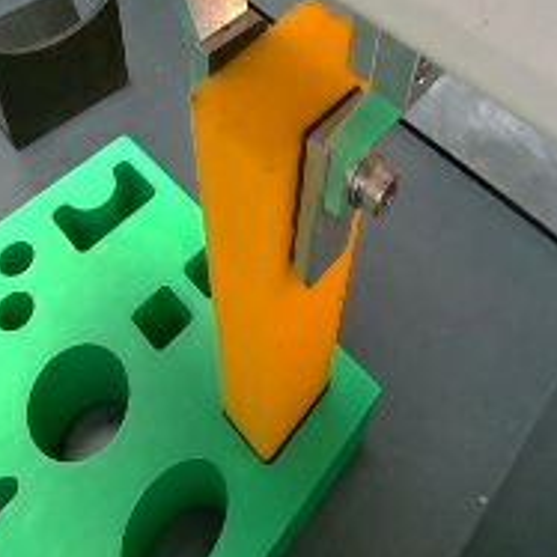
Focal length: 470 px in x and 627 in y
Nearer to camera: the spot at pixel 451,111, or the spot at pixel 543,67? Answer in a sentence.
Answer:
For the spot at pixel 451,111 versus the spot at pixel 543,67, closer to the camera is the spot at pixel 543,67.
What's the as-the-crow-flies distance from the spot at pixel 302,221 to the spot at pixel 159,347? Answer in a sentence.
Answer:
The segment joining the spot at pixel 302,221 and the spot at pixel 159,347 has a length of 19.5 centimeters.
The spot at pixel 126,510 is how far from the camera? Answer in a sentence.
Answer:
The estimated depth of the spot at pixel 126,510 from the camera is 21.0 centimeters.
